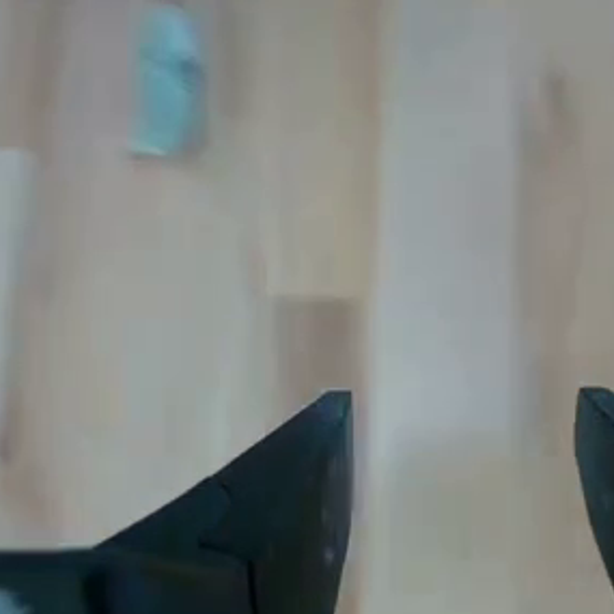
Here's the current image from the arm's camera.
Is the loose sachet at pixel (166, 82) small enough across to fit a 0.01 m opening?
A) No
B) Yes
A)

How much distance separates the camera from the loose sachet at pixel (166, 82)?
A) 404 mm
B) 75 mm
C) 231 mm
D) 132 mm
C)

